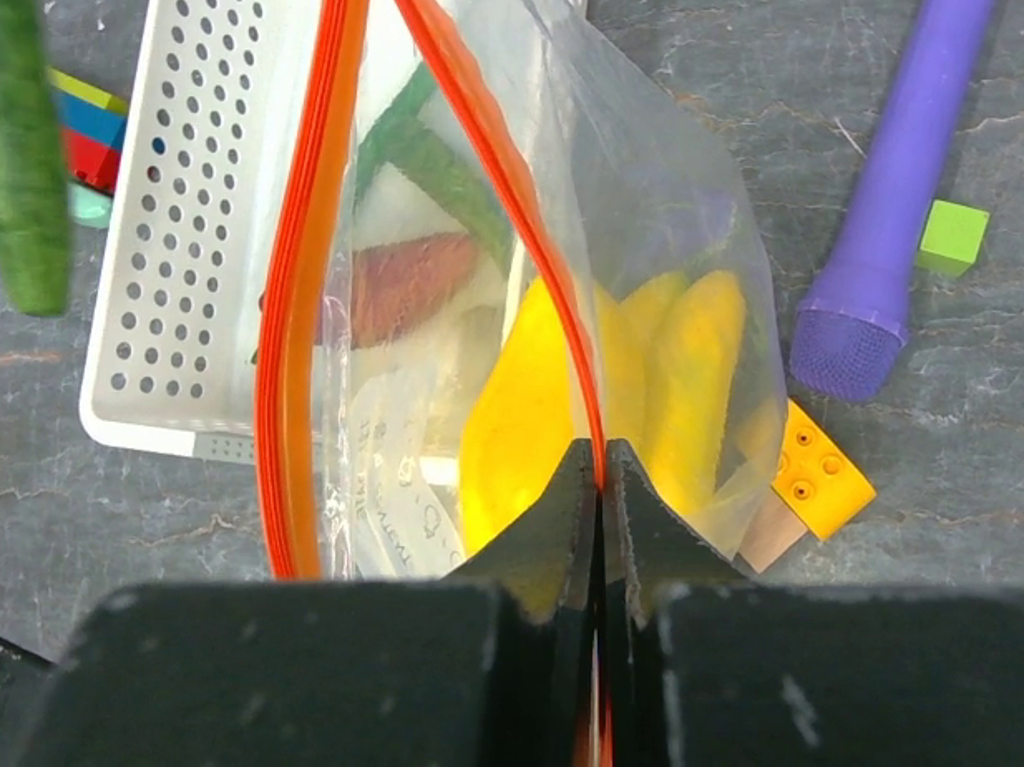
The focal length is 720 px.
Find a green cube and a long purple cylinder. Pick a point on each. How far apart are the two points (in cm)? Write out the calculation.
Green cube: at (953, 236), depth ≈ 31.6 cm
Long purple cylinder: at (905, 153), depth ≈ 31.8 cm
Offset in the image plane ≈ 4.3 cm
Depth offset = 31.8 - 31.6 = 0.2 cm
Distance = √(offset in the image plane² + depth offset²) = √(4.3² + 0.2²) = 4.3 cm
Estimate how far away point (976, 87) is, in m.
0.347
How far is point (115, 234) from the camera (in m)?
0.335
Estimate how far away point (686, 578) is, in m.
0.080
